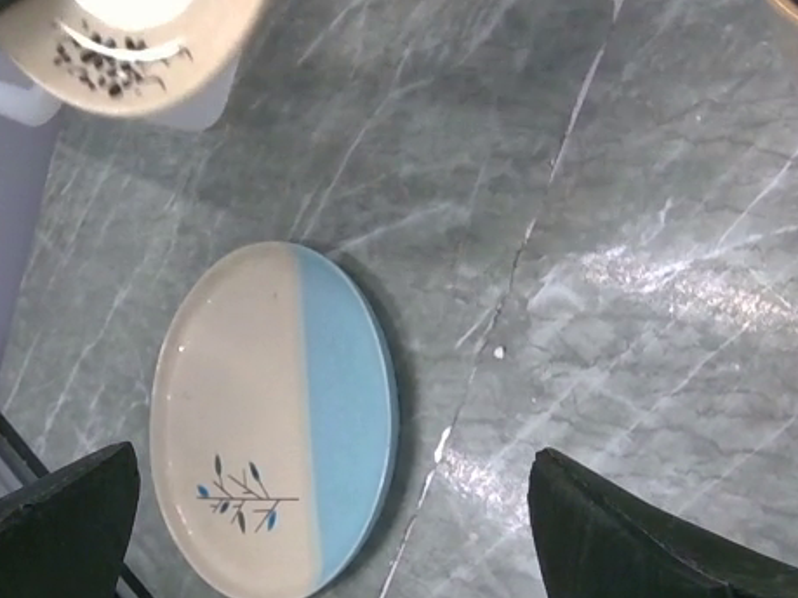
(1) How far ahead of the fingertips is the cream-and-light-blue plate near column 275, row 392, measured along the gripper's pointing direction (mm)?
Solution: Estimated 165 millimeters.
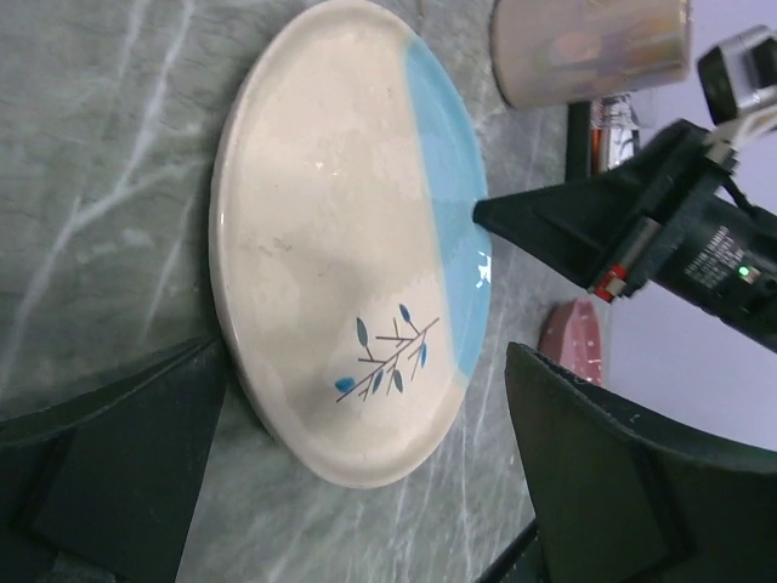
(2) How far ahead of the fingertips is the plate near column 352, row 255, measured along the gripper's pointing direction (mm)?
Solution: Estimated 61 millimeters.
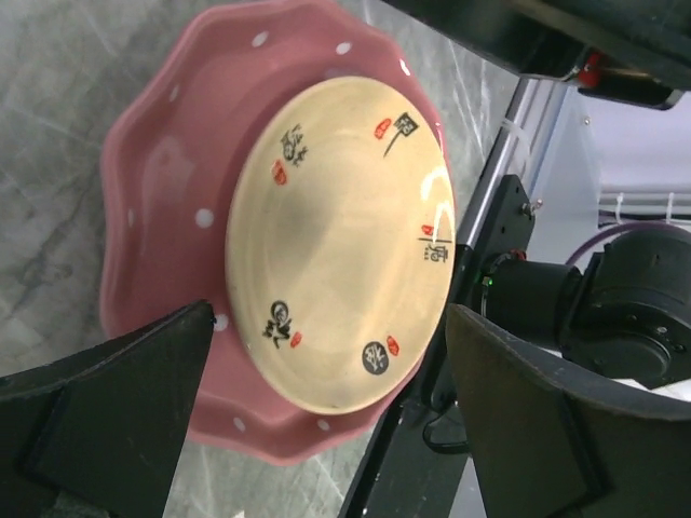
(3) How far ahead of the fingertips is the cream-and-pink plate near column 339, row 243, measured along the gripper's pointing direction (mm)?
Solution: Estimated 54 millimeters.
